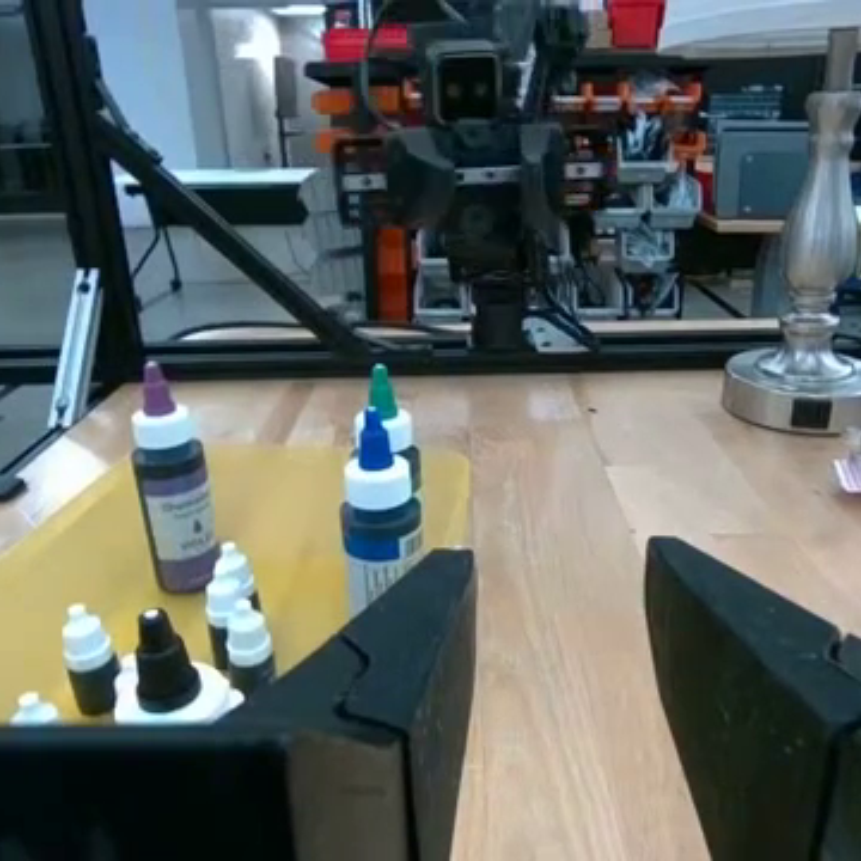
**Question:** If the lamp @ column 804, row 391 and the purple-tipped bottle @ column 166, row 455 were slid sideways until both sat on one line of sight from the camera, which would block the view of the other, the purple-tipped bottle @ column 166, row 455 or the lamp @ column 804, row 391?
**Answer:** The purple-tipped bottle.

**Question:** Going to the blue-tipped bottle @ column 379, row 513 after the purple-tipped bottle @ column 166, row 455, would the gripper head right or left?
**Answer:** Right.

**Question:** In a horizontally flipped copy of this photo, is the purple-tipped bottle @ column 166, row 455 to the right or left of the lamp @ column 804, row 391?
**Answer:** Right.

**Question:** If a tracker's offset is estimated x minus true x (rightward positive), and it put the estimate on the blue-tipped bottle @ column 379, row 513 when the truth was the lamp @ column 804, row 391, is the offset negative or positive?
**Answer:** Negative.

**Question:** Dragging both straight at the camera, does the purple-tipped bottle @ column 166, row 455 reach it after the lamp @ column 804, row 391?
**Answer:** No.

